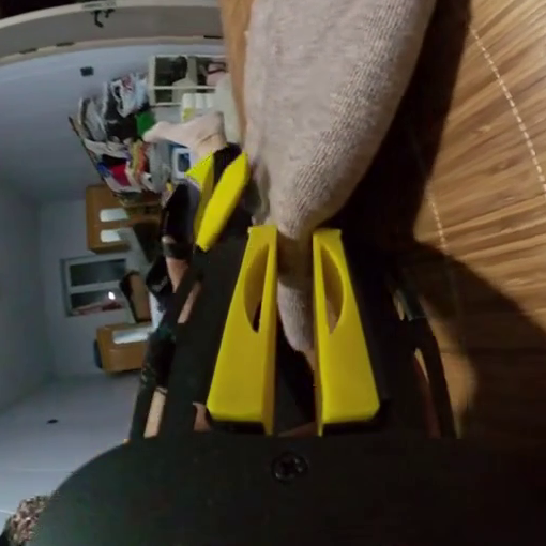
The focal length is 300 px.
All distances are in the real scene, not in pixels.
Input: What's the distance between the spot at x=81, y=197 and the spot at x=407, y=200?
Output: It comes to 6613 mm.
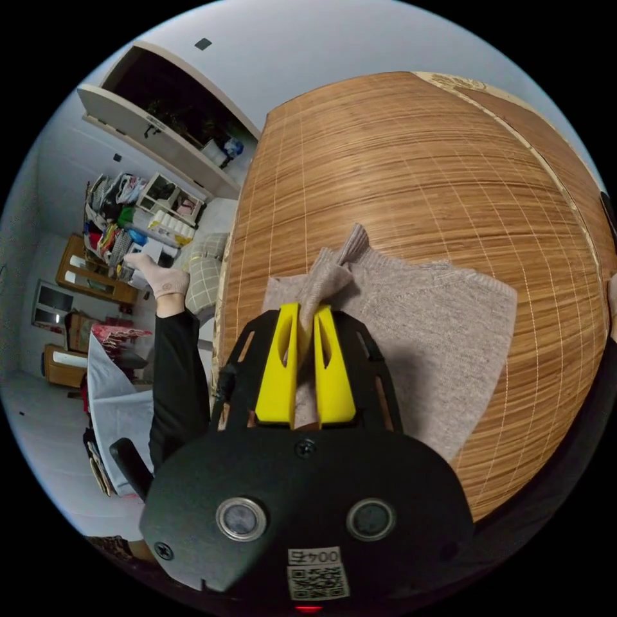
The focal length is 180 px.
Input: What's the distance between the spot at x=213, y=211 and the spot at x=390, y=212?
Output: It comes to 2542 mm.
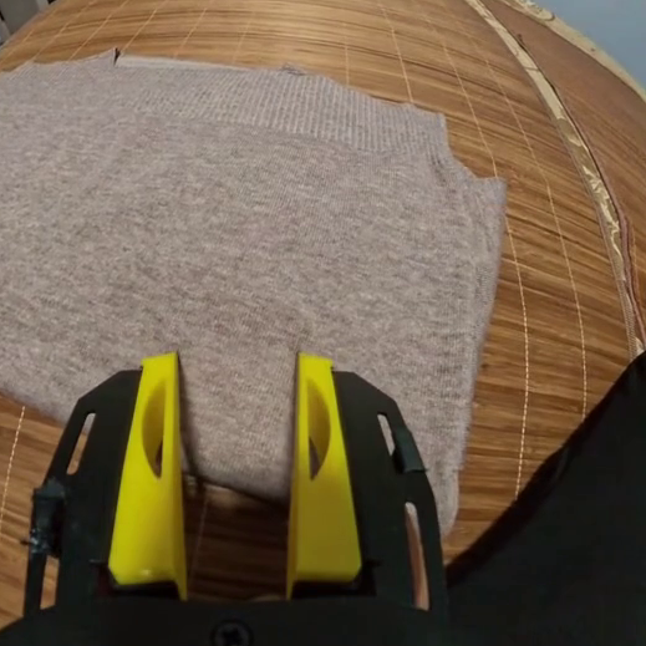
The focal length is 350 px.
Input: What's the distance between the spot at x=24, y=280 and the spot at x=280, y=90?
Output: It comes to 284 mm.
